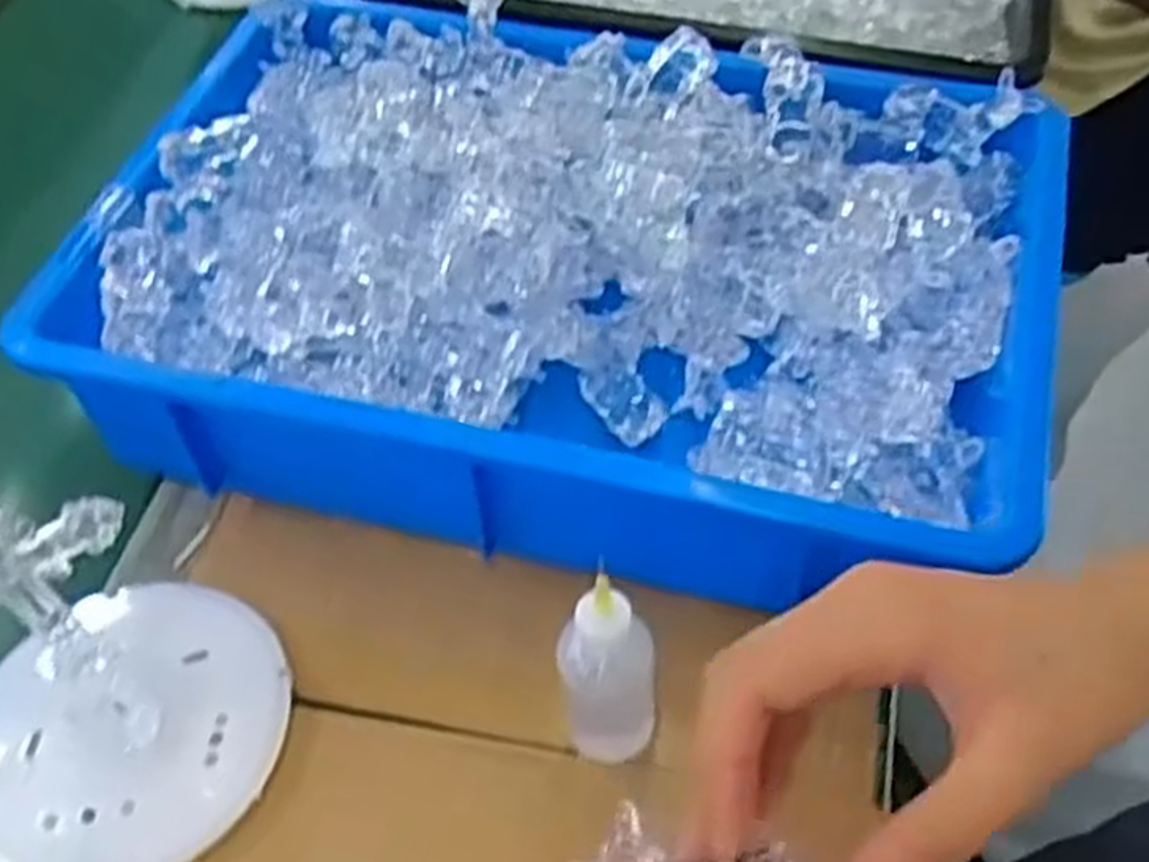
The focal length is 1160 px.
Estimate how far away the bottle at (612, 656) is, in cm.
42.0
